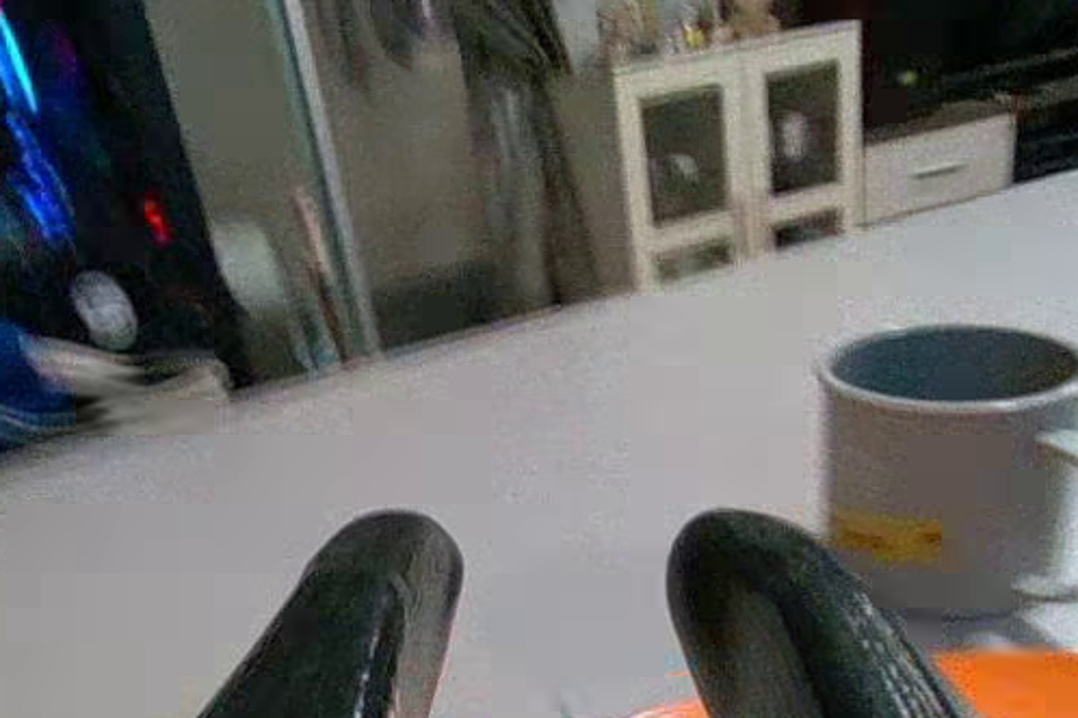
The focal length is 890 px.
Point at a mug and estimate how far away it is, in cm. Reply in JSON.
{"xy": [955, 442], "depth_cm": 26.6}
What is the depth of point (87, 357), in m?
0.768
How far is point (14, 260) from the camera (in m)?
0.842
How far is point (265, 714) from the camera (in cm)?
6.5
